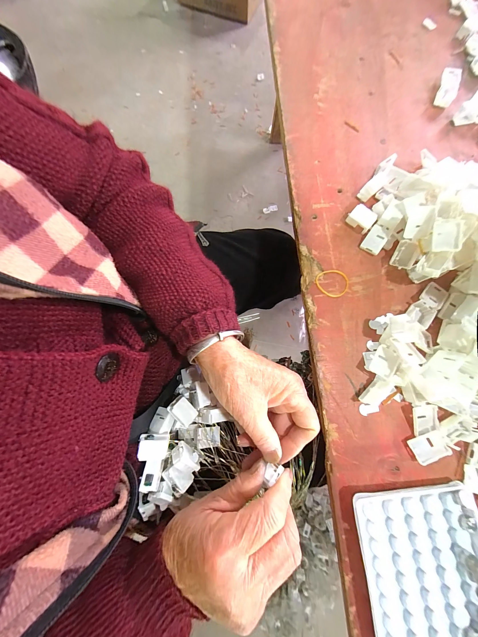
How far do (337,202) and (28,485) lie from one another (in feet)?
1.094

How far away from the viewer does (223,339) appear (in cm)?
18.9

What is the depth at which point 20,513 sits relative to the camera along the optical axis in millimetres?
113

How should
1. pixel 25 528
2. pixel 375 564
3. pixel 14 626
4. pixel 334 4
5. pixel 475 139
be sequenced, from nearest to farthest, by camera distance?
pixel 14 626
pixel 25 528
pixel 375 564
pixel 475 139
pixel 334 4

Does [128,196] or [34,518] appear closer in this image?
[34,518]

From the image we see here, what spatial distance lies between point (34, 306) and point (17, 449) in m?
0.078

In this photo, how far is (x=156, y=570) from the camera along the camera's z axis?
17.1 centimetres

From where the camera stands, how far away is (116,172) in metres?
0.198

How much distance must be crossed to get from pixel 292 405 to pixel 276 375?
28mm

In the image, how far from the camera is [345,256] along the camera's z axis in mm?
232

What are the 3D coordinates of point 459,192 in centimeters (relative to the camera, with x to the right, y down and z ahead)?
(19.7, -11.3, 19.8)

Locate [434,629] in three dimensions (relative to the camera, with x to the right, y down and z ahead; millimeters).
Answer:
(139, 222, 158)

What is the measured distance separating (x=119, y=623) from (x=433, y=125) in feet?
1.915

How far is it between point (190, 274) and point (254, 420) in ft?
0.442

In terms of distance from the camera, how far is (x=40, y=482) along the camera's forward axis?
12.1cm

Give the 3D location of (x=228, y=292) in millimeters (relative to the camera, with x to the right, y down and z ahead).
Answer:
(-11, -26, 222)

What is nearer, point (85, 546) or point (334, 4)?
point (85, 546)

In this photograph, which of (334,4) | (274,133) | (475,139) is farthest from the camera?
(274,133)

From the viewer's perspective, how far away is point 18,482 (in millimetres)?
112

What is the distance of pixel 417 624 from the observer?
15.9 cm

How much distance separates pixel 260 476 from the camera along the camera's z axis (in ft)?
0.596

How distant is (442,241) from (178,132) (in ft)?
3.836
